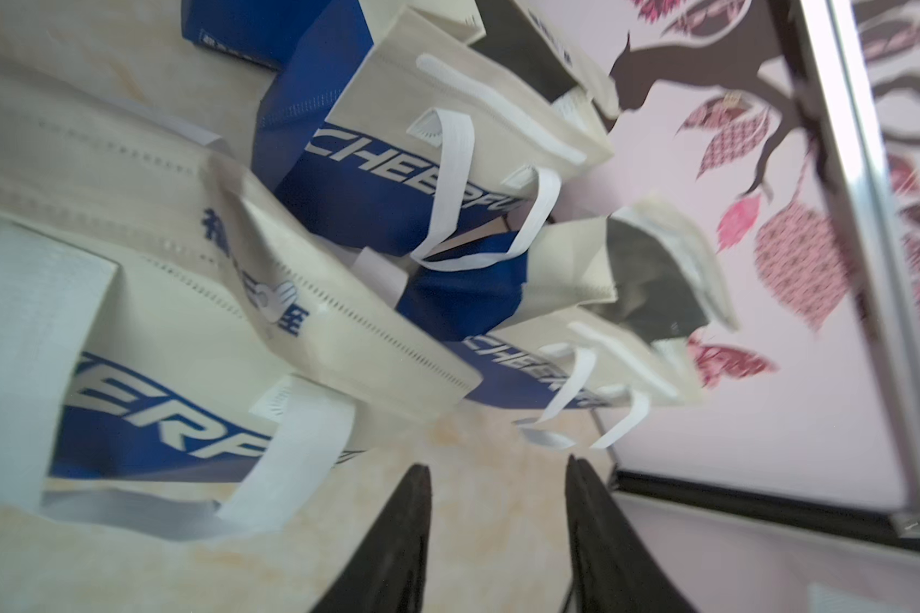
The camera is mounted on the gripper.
> gripper to the bag at (x=156, y=355) move?? left right up down fwd back
Answer in inches.
4 to the left, 0 up, 1 forward
